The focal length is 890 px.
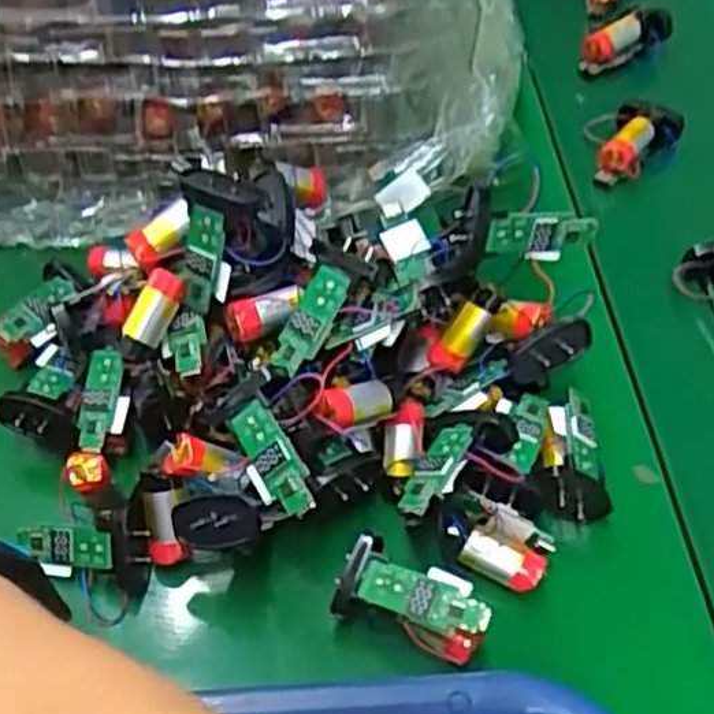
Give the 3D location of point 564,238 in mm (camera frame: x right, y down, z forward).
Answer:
(78, -44, 377)

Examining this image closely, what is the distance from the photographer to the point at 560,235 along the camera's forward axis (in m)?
0.38

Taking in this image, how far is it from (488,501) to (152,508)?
0.13 m

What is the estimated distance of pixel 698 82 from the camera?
56.9cm

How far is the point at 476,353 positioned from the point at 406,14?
0.14m

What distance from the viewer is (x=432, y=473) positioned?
1.038 feet

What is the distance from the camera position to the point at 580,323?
1.208ft

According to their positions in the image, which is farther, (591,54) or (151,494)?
(591,54)

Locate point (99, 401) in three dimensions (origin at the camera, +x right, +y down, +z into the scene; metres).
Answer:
(-0.102, 0.017, 0.344)

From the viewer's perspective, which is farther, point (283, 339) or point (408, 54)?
point (408, 54)

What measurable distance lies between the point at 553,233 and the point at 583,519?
0.11m

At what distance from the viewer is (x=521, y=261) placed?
383 millimetres

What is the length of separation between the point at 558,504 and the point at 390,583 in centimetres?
7.6

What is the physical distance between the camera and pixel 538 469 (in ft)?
1.14

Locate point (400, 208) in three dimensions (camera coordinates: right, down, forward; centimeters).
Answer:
(1.6, -6.2, 41.1)

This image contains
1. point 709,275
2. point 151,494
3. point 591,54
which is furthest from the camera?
point 591,54

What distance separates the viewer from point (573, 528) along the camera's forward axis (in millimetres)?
360

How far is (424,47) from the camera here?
15.87 inches

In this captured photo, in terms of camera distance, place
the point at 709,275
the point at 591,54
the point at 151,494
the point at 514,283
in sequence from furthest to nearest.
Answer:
the point at 591,54 → the point at 709,275 → the point at 514,283 → the point at 151,494

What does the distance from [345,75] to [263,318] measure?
0.400 ft

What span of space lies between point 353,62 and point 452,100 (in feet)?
0.22

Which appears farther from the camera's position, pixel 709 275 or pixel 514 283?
pixel 709 275

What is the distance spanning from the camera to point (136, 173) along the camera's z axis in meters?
0.43
